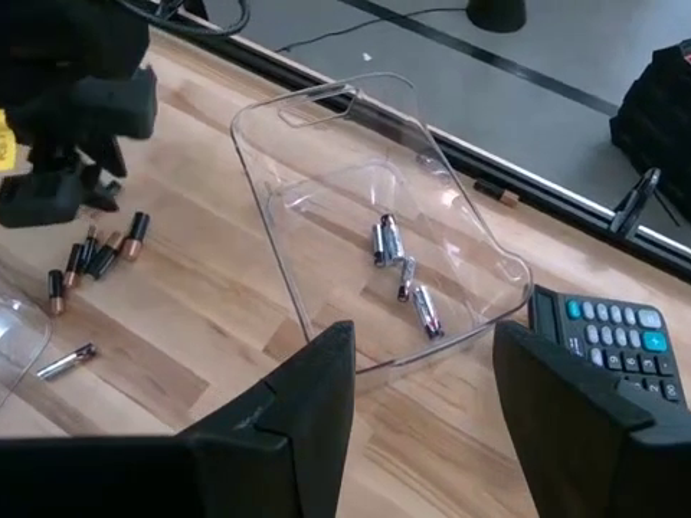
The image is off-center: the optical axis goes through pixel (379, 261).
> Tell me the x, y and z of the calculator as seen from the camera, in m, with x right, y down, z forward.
(0.203, 0.065, 0.417)
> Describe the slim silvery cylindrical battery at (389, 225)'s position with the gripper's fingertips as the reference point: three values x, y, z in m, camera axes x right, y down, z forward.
(-0.005, -0.053, 0.365)
